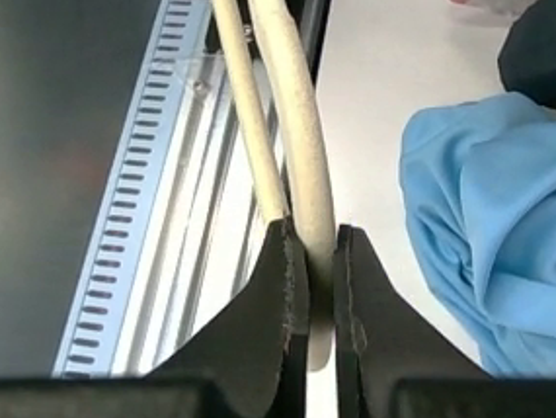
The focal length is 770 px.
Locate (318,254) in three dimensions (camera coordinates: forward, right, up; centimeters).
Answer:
(12.8, 0.7, -0.7)

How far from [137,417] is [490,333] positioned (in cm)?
45.5

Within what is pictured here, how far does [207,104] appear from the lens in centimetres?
57.4

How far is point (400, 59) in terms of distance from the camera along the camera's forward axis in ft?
1.818

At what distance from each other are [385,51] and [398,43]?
1.2cm

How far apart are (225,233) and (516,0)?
25.3 centimetres

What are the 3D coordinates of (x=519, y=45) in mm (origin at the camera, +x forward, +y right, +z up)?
(446, 146, 98)

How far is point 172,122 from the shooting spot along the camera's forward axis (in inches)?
22.63

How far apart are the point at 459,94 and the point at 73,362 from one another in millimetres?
321

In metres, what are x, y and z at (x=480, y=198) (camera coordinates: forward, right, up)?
(0.356, 0.096, 0.005)

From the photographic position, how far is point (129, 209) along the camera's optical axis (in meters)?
0.556

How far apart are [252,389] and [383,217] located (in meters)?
0.446

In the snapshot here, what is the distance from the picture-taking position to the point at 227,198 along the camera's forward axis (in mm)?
543

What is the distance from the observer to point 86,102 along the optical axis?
59.7 cm

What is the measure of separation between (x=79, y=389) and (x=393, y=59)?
541 mm

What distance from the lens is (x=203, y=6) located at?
0.607 m

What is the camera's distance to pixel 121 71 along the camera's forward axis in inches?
23.67

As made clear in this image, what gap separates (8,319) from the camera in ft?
1.790
